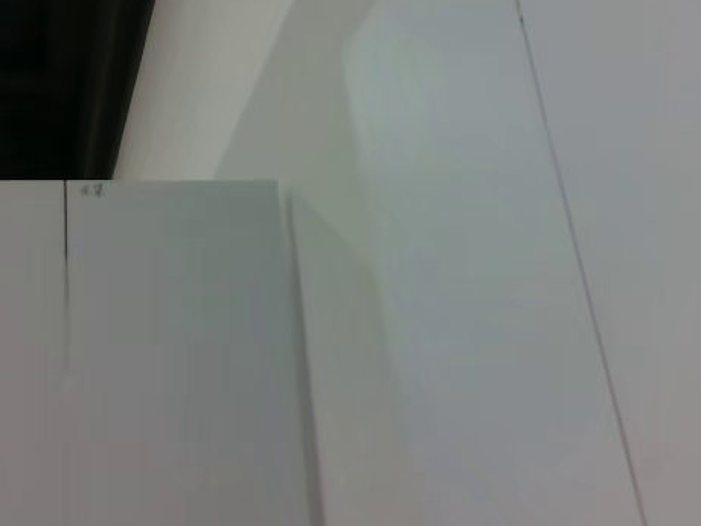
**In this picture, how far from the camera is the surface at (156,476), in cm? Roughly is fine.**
Roughly 130 centimetres

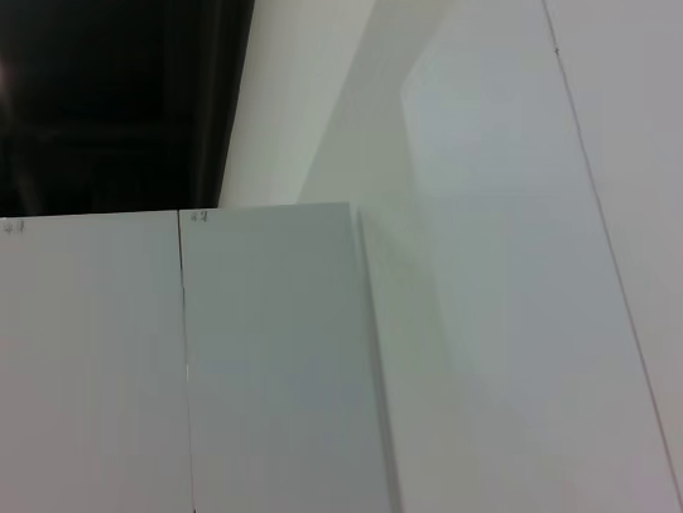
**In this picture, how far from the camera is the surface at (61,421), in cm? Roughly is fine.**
Roughly 126 centimetres

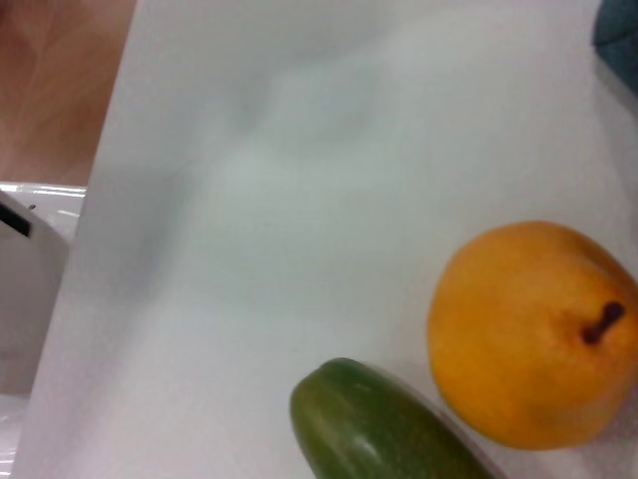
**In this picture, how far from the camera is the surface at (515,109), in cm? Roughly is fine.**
Roughly 27 centimetres

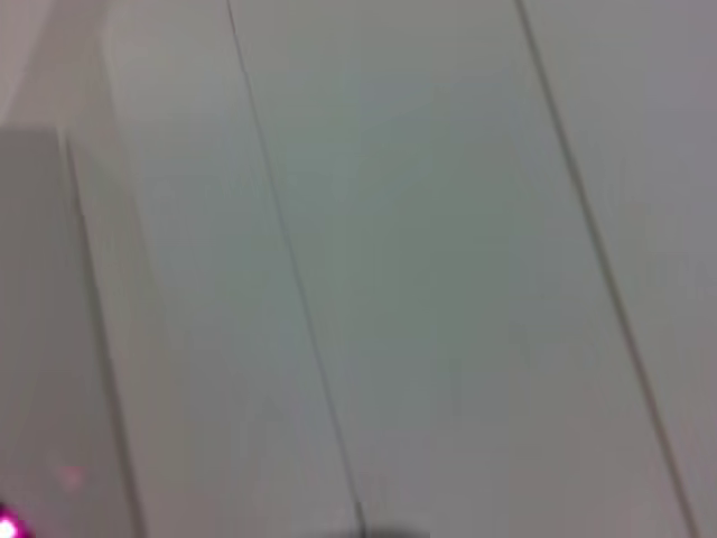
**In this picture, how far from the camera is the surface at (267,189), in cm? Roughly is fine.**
Roughly 77 centimetres

